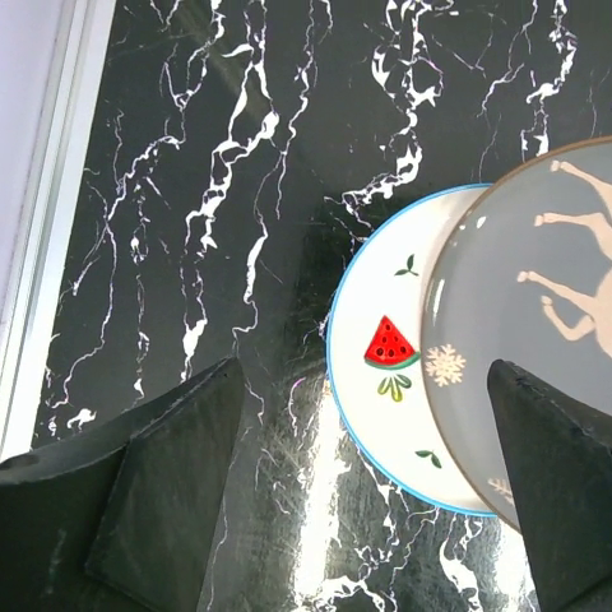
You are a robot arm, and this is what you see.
What is the current distance between the fingertips and the grey plate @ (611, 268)? Give it in meters. No need to be exact. -> 0.15 m
